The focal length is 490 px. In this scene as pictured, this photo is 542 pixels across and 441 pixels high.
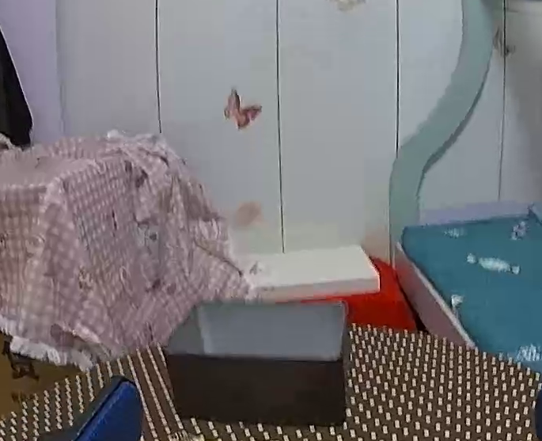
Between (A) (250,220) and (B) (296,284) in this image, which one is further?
(A) (250,220)

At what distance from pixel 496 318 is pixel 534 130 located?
0.916m

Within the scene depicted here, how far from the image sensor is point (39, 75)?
4.787 ft

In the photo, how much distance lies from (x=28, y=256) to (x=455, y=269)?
1102mm

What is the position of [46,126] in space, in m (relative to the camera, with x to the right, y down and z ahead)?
(-0.760, -0.317, 1.500)

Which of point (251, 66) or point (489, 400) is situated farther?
point (251, 66)

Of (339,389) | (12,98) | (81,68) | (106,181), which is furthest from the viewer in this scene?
(81,68)

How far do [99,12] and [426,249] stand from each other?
1.342 metres

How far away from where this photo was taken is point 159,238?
1284 mm

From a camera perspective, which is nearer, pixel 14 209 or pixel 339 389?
pixel 339 389

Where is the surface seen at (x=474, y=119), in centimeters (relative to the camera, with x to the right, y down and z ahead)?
(70.4, -36.4, 158.6)

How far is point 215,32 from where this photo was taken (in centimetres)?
151.8

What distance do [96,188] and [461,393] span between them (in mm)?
878

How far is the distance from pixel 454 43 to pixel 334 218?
74.8 cm

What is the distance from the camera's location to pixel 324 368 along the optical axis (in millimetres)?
347

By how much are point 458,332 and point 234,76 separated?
1048 millimetres

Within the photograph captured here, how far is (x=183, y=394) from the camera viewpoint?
0.380 m

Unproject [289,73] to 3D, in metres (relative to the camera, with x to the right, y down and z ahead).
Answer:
(0.052, -0.483, 1.557)

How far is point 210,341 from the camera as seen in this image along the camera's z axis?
0.382m

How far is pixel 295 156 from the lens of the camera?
163.3cm

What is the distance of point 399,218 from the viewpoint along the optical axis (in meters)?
1.663

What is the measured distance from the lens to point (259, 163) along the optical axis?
5.382 ft

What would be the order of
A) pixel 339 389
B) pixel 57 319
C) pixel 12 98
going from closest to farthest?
pixel 339 389
pixel 57 319
pixel 12 98
